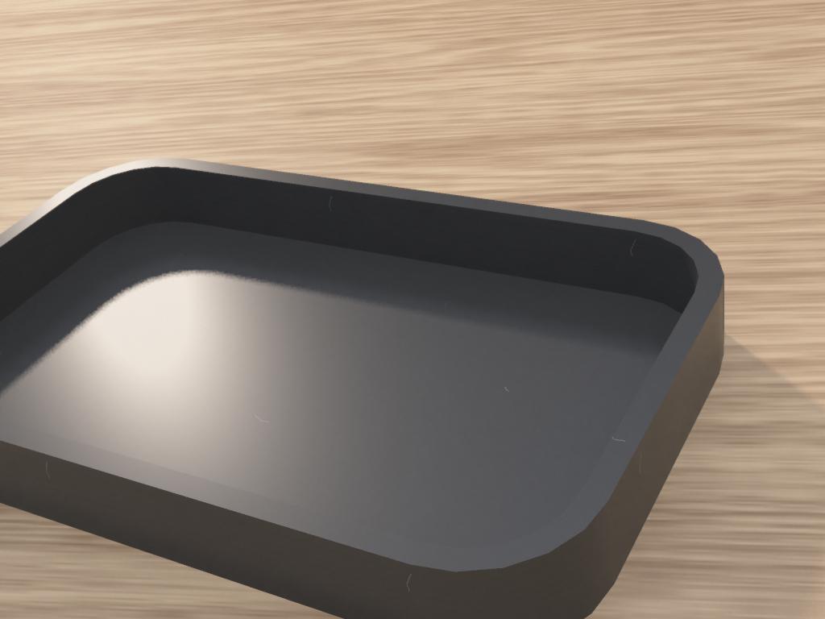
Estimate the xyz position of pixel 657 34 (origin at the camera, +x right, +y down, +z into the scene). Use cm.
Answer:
(10.6, -11.9, 51.4)

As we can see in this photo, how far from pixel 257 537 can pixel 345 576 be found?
2.3 cm

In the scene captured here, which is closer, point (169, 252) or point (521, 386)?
point (521, 386)

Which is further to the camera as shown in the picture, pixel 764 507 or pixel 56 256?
pixel 56 256

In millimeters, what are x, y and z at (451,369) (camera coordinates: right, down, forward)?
(11, 17, 333)

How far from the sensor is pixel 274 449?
1.033 ft

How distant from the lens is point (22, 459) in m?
0.298

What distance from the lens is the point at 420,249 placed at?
1.246 ft

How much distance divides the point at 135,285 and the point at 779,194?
0.703 ft

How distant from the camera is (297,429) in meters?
0.320

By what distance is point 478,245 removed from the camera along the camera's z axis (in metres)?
0.367

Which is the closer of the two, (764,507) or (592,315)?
(764,507)

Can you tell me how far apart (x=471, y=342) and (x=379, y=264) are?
56mm

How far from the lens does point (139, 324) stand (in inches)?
14.77

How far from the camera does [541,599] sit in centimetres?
24.7

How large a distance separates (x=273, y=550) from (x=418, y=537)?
36 mm

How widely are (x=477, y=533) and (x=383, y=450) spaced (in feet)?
0.133

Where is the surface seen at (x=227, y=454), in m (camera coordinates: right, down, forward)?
(-0.049, 0.039, 0.316)

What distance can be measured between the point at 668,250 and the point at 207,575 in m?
0.152

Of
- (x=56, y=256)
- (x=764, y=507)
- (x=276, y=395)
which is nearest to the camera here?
(x=764, y=507)

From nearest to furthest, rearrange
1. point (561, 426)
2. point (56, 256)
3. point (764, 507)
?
point (764, 507), point (561, 426), point (56, 256)

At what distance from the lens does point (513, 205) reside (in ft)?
1.175

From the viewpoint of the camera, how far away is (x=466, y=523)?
282 millimetres
